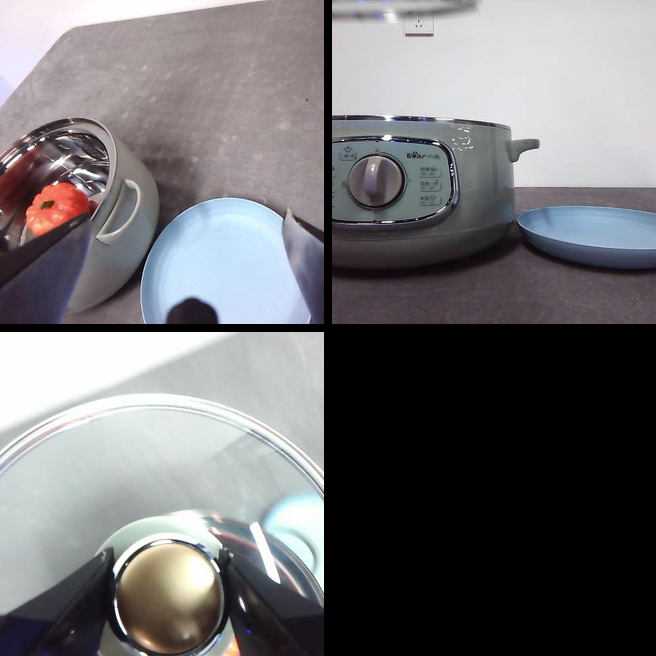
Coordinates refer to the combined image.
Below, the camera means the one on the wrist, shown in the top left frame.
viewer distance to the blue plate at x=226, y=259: 37 cm.
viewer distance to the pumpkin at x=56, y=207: 40 cm.
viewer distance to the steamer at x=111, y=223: 34 cm.
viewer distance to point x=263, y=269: 35 cm.
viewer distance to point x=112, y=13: 89 cm.
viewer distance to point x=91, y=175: 51 cm.
